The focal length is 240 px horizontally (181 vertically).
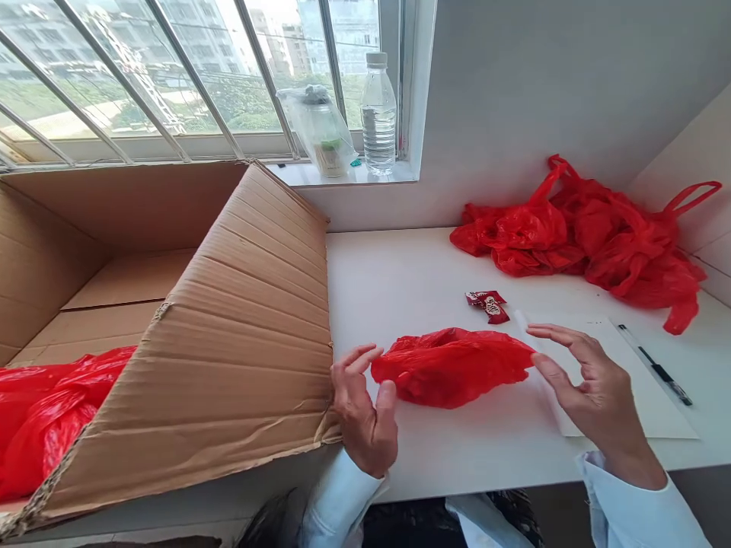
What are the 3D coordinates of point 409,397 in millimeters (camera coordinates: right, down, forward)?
(57, 211, 306)

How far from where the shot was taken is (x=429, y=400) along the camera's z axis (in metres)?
0.29

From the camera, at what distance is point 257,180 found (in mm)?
398

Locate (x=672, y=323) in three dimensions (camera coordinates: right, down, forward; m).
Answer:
(0.498, 0.107, 0.336)

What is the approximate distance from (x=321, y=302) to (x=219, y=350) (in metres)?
0.18

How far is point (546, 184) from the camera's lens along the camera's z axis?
1.293ft

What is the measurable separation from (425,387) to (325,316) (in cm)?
18.4

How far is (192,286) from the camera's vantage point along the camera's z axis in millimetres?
213

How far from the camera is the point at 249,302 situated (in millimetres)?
255

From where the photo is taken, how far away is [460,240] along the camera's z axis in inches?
20.57

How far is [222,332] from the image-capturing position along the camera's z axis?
0.22 metres

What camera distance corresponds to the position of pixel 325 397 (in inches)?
10.70

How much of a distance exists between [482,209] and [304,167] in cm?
45.8

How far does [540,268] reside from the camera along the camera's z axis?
0.46m

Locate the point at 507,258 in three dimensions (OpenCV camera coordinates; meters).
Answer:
(0.280, -0.039, 0.444)

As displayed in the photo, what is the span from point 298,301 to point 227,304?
104 mm

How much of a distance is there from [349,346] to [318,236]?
531 millimetres
